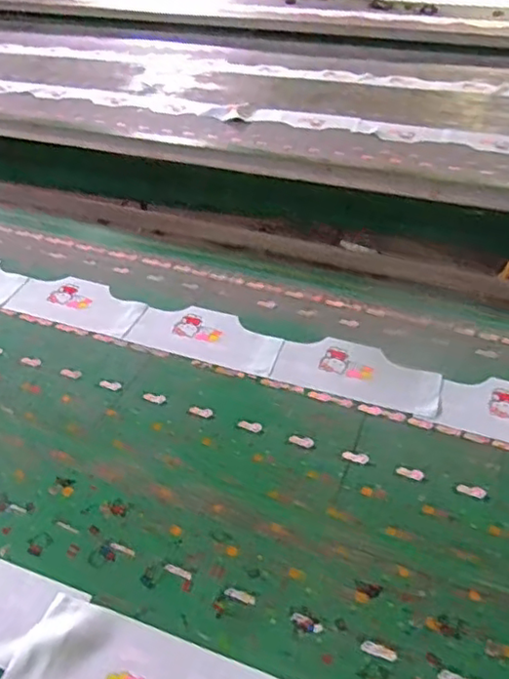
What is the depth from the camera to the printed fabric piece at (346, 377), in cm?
99.6
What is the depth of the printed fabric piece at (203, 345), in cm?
107.9
